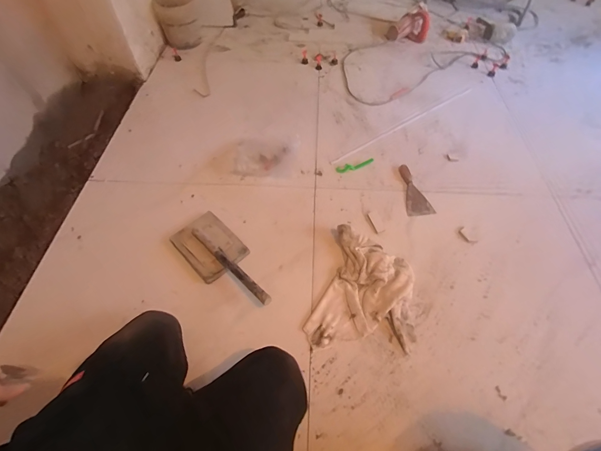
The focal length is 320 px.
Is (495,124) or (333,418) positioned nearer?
(333,418)

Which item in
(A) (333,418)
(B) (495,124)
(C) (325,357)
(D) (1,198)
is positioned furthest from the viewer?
(B) (495,124)

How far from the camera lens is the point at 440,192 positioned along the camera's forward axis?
1.046 meters

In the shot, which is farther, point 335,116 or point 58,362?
point 335,116

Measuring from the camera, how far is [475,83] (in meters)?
1.361

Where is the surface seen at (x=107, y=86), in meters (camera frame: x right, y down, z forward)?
(-0.832, -0.599, 1.376)

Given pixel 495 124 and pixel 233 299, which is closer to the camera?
pixel 233 299

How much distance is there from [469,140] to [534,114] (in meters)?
0.309

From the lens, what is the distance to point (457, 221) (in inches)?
38.42

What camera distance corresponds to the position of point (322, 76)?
56.07 inches

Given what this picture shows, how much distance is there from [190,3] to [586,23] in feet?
6.214

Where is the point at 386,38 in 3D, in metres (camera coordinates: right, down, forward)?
(0.422, -0.922, 1.572)

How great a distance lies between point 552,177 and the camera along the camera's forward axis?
1.044 meters

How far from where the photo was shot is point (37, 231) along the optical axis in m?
0.956

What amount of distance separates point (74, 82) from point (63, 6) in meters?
0.261

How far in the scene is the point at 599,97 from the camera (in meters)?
1.269

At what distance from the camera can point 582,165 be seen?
3.473 ft

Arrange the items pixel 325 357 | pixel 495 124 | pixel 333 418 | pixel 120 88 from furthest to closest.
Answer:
1. pixel 120 88
2. pixel 495 124
3. pixel 325 357
4. pixel 333 418

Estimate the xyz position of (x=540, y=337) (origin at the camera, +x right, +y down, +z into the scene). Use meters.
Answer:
(0.585, 0.274, 0.780)

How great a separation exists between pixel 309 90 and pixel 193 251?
33.64 inches

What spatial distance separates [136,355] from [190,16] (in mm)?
1472

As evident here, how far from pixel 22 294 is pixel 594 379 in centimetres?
142.4

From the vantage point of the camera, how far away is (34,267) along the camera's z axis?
88.9cm
